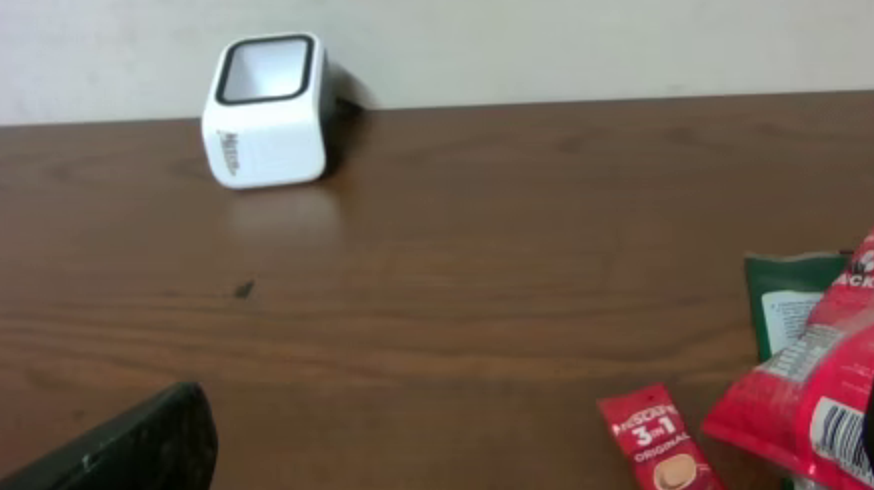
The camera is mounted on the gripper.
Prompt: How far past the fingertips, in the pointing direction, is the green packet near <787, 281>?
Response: ~24.5cm

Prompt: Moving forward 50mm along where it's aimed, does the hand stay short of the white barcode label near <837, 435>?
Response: yes

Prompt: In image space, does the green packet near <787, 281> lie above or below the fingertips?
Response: above

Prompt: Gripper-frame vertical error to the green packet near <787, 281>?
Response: down: 12.7cm

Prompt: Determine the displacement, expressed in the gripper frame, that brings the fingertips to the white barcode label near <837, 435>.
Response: right: 11.0cm; down: 10.2cm; forward: 10.2cm

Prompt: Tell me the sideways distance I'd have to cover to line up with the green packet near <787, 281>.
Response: right: 14.7cm

